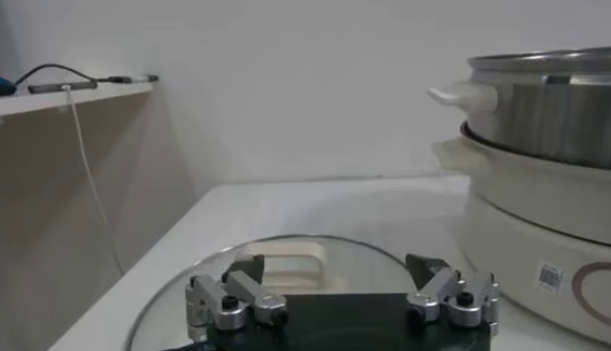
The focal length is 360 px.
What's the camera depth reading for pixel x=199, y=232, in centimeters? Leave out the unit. 52.5
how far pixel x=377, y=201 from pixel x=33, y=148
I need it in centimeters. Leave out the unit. 71.6
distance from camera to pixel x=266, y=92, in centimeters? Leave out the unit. 66.0
